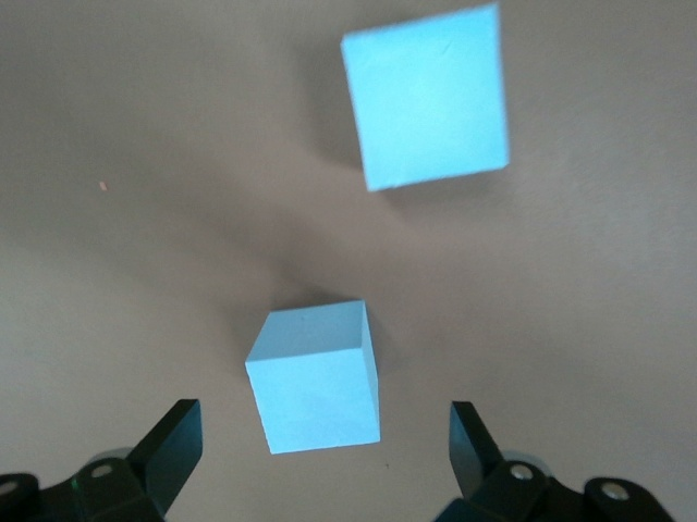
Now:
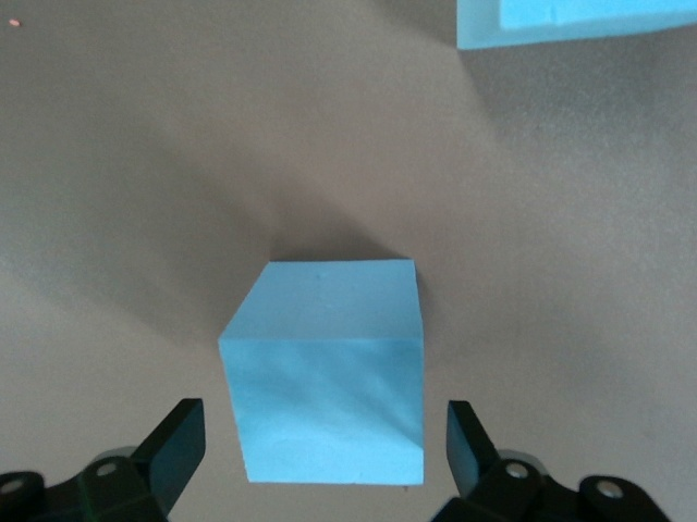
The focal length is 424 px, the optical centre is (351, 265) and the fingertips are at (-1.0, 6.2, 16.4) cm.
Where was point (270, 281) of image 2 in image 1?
[272, 323]
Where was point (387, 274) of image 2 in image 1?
[345, 311]
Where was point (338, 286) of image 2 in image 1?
[314, 322]
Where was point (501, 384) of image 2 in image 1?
[437, 376]
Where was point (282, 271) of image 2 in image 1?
[279, 316]
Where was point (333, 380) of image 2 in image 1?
[314, 379]
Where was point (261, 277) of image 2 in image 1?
[266, 322]
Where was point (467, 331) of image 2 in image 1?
[407, 342]
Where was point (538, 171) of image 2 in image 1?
[434, 238]
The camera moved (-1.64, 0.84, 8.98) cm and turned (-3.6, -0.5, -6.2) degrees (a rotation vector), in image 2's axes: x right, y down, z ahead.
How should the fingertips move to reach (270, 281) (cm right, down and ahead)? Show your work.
Match in image 1: (272, 323)
Lens distortion: small
With the camera's turn undone = (272, 323) rotated by (3.6, 0.5, 6.2) degrees = (272, 287)
Parallax in y = 287 - 281 = 6 px, too small to triangulate
Depth by eye ≈ 15.8 cm
Right of the camera = (x - centre x) * depth / focal length = (270 - 351) * 15.8 / 424 = -3.0 cm
Down from the camera = (y - centre y) * depth / focal length = (281 - 265) * 15.8 / 424 = 0.6 cm
Offset = (right, down, depth) - fingertips = (-3.0, 0.6, 15.8) - (-1.0, 6.2, 16.4) = (-2.0, -5.6, -0.6) cm
Between the fingers? no
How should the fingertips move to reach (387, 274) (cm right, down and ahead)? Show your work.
Match in image 1: (345, 311)
Lens distortion: small
With the camera's turn undone = (345, 311) rotated by (3.6, 0.5, 6.2) degrees = (345, 284)
Parallax in x = 345 - 387 = -42 px
Pixels from centre = 345 - 351 = -6 px
Depth = (focal length * move right - pixels from centre * move ahead) / parallax = (424 * (-1.64) - (-6) * 8.98) / (-42) = (-695.36 - (-53.88)) / (-42) = -641.48 / (-42) = 15.3 cm
Right of the camera = (x - centre x) * depth / focal length = (387 - 351) * 15.3 / 424 = 1.3 cm
Down from the camera = (y - centre y) * depth / focal length = (274 - 265) * 15.3 / 424 = 0.3 cm
Offset = (right, down, depth) - fingertips = (1.3, 0.3, 15.3) - (-1.0, 6.2, 16.4) = (2.3, -5.9, -1.1) cm
Between the fingers? no
